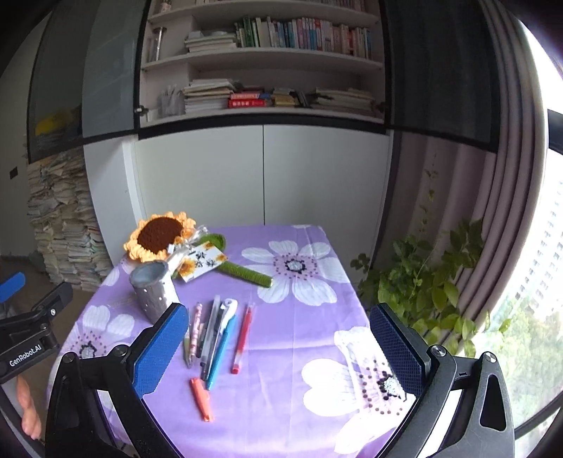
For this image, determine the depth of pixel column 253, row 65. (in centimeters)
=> 74.5
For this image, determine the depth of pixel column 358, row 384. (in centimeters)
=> 23.7
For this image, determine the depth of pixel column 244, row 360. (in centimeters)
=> 27.8
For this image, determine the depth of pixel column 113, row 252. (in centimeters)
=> 80.1
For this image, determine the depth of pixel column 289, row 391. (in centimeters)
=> 23.6
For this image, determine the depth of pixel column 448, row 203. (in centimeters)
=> 54.1
